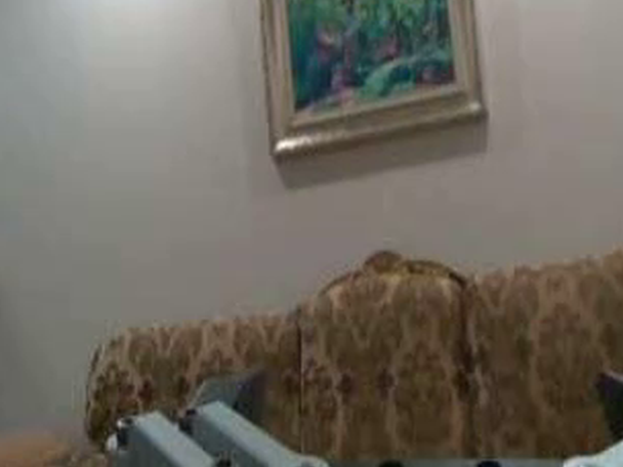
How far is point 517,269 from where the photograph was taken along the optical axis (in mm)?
2044

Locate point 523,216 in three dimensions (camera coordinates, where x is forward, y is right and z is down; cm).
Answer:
(228.3, 74.8, -4.6)

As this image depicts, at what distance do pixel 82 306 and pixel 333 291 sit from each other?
1104mm

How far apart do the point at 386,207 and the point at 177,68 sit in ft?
3.067

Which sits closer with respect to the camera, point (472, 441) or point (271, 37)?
point (472, 441)

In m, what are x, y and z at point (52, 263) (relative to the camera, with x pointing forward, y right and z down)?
(2.810, -1.025, 0.081)

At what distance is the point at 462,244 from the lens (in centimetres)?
234.5

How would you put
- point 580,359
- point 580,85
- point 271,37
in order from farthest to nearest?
1. point 271,37
2. point 580,85
3. point 580,359

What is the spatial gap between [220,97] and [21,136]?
0.877m

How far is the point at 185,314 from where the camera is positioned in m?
2.635

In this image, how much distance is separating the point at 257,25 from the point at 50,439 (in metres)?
1.338

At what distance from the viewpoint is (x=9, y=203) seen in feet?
9.448

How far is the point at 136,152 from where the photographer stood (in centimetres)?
271.4

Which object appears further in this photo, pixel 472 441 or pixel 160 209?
pixel 160 209

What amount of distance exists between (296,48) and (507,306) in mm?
1091

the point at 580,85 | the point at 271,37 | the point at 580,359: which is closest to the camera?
the point at 580,359

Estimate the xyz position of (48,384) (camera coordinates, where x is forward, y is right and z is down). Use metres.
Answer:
(2.798, -1.026, 0.437)

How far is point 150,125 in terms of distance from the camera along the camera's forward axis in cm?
270.0

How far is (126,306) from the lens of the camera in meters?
2.709

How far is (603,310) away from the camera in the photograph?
189.4cm

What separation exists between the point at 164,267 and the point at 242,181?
1.303 ft

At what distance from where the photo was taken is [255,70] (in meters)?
2.580
